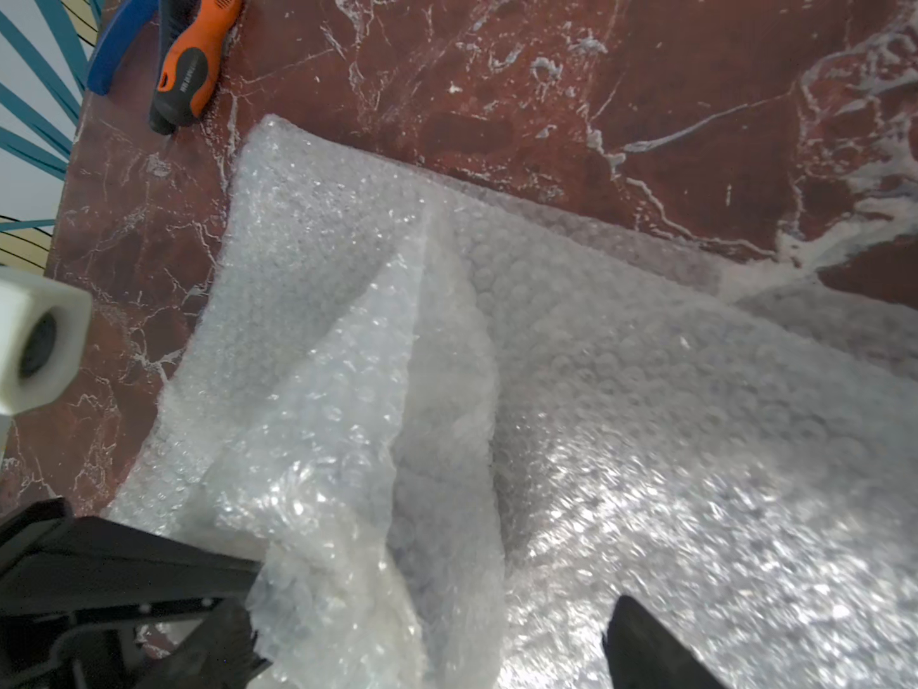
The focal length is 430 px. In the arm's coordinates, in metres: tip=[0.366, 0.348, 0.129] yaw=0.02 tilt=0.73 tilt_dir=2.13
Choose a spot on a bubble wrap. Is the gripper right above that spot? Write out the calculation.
Bubble wrap: pixel (725, 473)
Spot straight below the gripper: (530, 528)
Gap right in the picture ~ 0.077 m
Gap up in the picture ~ 0.026 m
Picture right, in the arm's axes = (cos(yaw), sin(yaw)) = (cos(0.02), sin(0.02)) = (1.000, 0.020)
Picture up, in the arm's axes = (-sin(yaw), cos(yaw)) = (-0.020, 1.000)
Move = gap right * picture right + gap up * picture up = 0.077 * (1.000, 0.020) + 0.026 * (-0.020, 1.000) = (0.076, 0.028) m
Target = tip + move = (0.366, 0.348) + (0.076, 0.028) = (0.442, 0.376) m
Distance to move = sqrt(0.076**2 + 0.028**2) = 0.081 m
Lined up (within 0.02 m)? 0.081 >= 0.02, so no
